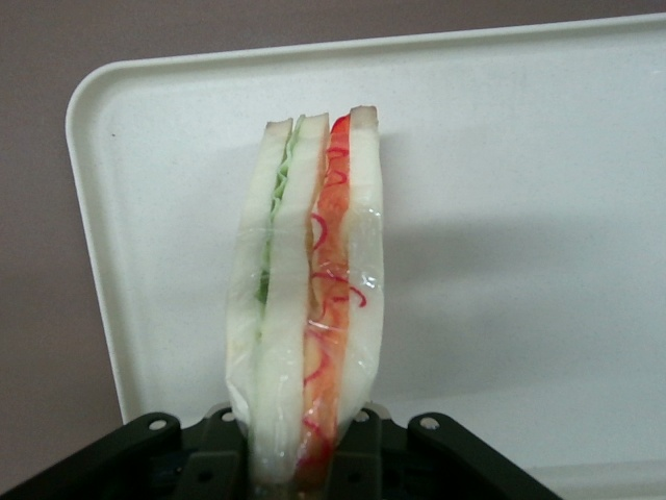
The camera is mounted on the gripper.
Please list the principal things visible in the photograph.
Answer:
Sandwich, white tray, black gripper jaws
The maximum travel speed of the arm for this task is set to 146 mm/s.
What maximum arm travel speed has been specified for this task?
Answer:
146 mm/s
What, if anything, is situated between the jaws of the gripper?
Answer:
A wrapped sandwich is between the jaws of the gripper.
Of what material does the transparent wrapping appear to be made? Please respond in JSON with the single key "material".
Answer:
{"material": "plastic"}
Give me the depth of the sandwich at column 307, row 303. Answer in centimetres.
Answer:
11.4
